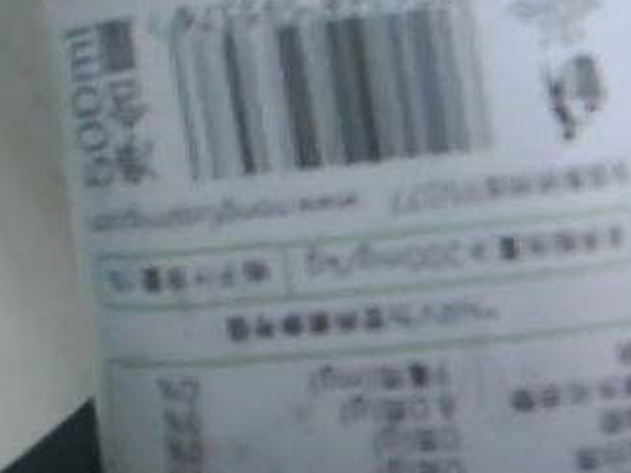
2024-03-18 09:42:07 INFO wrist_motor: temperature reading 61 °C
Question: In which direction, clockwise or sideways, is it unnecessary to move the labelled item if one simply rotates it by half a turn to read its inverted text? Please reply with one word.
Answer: Sideways

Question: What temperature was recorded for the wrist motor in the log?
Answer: The log recorded a wrist motor temperature of 61 °C.

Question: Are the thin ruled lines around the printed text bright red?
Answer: No, they are pale green.

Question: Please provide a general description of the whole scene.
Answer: The photograph is a blurred close-up of a white printed label that appears upside down. It bears a barcode, lines of dark text and a ruled table. A plain pale surface is visible along the left side, with a dark area in the lower left corner.

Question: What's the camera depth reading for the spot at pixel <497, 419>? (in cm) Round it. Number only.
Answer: 7

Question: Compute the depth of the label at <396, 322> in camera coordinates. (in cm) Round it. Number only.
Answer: 8

